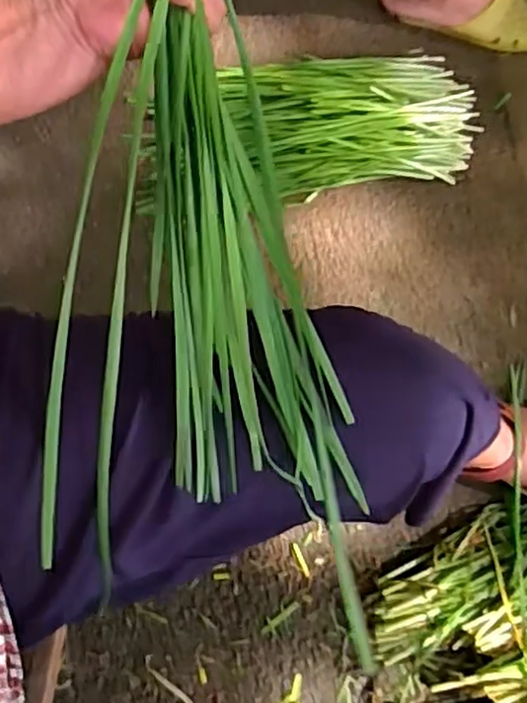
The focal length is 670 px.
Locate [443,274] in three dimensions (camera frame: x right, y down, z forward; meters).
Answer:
(0.228, -0.101, 0.894)

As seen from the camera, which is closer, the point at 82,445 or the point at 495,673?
the point at 82,445

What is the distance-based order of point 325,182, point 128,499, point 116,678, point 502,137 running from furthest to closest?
point 502,137
point 325,182
point 116,678
point 128,499

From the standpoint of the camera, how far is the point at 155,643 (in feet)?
2.253

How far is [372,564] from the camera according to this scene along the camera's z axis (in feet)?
2.461

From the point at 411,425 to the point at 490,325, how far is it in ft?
1.765

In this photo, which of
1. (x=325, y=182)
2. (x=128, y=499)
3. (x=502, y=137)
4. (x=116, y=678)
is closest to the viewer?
(x=128, y=499)

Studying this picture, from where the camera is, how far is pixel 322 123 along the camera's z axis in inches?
33.90

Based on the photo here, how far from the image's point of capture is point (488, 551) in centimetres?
73.9

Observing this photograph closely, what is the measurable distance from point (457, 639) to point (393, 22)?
0.840m

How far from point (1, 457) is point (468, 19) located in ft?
3.134

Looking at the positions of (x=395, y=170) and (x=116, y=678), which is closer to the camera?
(x=116, y=678)

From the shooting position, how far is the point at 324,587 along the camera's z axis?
0.734m

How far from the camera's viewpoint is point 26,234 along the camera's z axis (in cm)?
84.1

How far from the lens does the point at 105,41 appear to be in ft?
1.067

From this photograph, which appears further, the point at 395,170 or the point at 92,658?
the point at 395,170

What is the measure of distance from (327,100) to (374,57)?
0.443ft

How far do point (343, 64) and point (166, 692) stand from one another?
2.684ft

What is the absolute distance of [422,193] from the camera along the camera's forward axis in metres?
0.918

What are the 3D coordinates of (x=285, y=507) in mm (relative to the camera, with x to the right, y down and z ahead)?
(11, 87, 386)

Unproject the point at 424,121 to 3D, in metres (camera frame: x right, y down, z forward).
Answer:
(0.206, -0.301, 0.889)

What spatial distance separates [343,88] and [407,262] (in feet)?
0.829

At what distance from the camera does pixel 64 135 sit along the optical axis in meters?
0.946
